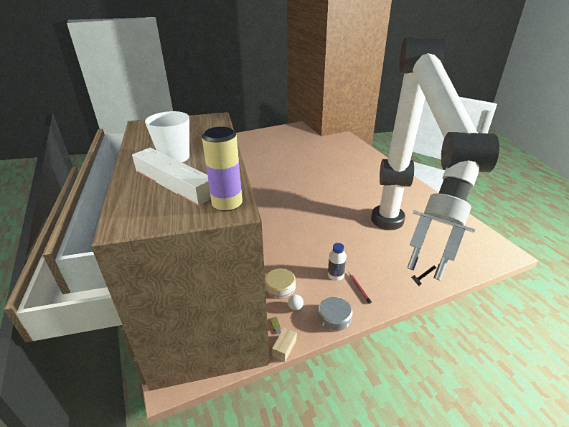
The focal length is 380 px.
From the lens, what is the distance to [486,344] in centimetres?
165.8

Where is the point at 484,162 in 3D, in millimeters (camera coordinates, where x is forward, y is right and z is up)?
(779, 416, 106)

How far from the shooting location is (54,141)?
4.730ft

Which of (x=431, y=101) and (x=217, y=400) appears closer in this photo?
(x=431, y=101)

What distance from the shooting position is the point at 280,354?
846mm

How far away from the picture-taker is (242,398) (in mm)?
1469

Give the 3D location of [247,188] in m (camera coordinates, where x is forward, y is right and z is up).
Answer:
(0.702, -0.068, 0.047)

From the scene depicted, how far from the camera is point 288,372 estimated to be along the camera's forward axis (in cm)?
155.6

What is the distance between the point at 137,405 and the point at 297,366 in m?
0.643

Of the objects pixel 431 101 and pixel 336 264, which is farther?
pixel 336 264

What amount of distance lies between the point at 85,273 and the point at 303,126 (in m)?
1.528

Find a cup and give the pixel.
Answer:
(171, 135)

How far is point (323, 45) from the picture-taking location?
5.397 ft

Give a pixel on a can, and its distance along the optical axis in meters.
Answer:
(222, 167), 0.589 meters

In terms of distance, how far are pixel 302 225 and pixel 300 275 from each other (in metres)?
0.235

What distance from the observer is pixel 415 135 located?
3.495 ft

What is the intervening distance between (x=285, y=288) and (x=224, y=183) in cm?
47.0

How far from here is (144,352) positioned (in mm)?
729

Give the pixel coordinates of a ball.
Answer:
(295,302)

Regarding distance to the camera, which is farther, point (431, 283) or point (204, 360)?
point (431, 283)
